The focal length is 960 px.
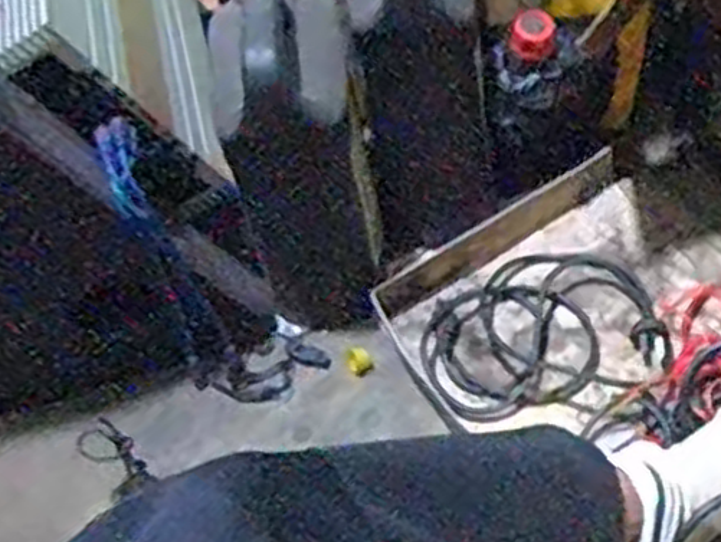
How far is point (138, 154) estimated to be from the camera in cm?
80.4

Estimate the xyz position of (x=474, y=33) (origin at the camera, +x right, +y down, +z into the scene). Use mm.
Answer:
(103, -212, 849)

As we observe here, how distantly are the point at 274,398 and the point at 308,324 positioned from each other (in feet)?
0.26

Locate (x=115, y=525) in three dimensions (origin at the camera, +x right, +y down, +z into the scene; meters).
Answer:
(-0.117, 0.123, 0.485)

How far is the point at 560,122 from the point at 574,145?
0.124ft

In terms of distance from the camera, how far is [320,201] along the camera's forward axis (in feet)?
2.91

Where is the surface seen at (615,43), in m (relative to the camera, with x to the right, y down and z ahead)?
(0.245, -0.218, 0.897)

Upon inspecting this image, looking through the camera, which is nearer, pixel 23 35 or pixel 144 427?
pixel 23 35

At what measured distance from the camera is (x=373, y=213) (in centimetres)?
90.5

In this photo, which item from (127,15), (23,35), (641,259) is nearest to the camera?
(23,35)

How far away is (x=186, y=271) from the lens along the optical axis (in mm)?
899

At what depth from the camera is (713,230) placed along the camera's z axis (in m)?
0.95

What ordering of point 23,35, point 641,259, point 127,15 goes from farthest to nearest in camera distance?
point 641,259 > point 127,15 > point 23,35

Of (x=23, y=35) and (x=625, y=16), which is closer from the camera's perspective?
(x=23, y=35)

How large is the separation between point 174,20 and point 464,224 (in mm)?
329

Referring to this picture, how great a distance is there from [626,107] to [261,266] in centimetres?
40.0

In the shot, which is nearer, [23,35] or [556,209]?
[23,35]

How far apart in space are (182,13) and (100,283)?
27.3cm

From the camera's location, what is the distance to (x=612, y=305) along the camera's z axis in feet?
2.97

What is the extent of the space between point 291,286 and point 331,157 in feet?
0.45

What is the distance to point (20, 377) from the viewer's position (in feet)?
3.08

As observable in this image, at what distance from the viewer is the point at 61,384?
0.95 meters

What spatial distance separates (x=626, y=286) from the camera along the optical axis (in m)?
0.91
